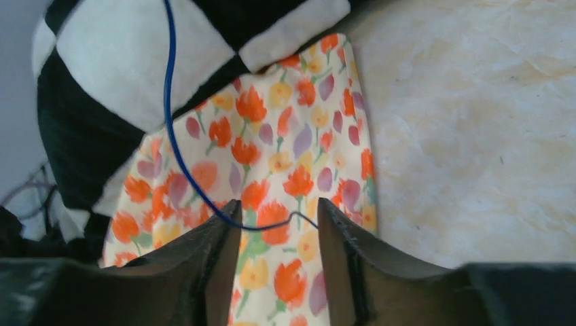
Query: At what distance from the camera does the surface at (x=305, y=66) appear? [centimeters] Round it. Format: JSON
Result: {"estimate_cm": 35}
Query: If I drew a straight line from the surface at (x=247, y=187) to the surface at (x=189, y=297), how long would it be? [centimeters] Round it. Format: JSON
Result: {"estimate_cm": 25}
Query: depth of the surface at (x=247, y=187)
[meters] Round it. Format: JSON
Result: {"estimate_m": 0.31}
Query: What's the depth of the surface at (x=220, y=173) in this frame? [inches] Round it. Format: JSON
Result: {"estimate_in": 12}
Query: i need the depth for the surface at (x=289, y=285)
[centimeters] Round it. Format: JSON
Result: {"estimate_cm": 25}
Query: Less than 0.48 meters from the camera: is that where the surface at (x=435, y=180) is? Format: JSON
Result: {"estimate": true}
